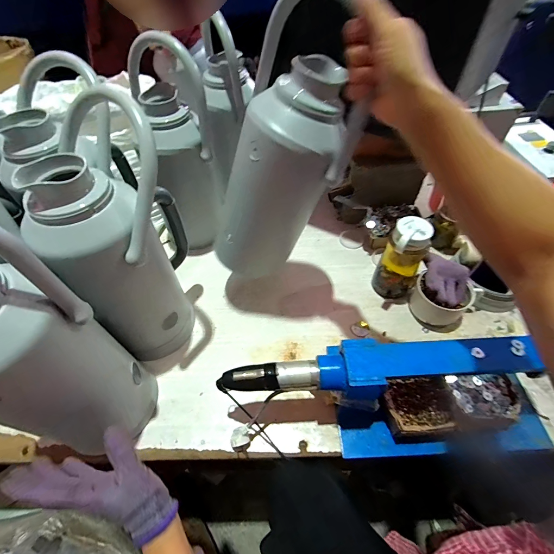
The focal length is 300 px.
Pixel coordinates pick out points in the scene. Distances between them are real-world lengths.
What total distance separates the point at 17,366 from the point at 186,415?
0.293m

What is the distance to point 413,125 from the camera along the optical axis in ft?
1.076

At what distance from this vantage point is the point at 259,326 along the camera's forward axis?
658 millimetres

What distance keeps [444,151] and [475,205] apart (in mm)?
66

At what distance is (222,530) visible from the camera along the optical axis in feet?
3.131

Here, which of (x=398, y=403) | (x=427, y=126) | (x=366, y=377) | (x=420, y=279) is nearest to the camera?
(x=427, y=126)

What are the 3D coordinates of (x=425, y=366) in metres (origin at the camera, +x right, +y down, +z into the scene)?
(0.214, 0.130, 0.435)

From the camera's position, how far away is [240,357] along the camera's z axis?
0.614m

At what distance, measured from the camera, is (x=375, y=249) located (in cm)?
78.2

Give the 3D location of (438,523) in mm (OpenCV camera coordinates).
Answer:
(512, 782, 954)

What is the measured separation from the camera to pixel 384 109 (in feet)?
1.124

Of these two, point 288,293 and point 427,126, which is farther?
point 288,293

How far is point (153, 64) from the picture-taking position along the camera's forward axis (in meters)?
0.857

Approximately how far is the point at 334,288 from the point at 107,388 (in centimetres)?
49.9

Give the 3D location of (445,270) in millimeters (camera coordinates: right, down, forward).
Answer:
(355, -14, 637)

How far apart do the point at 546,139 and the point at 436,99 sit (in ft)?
5.693

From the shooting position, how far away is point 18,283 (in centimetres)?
32.4

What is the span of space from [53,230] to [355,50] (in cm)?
41.4

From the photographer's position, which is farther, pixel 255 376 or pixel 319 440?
pixel 319 440

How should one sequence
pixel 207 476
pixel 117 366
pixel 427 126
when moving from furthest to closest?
pixel 207 476 > pixel 117 366 > pixel 427 126

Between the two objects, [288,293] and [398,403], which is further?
[288,293]

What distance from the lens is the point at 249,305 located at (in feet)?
2.211

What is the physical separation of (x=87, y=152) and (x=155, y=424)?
489 mm
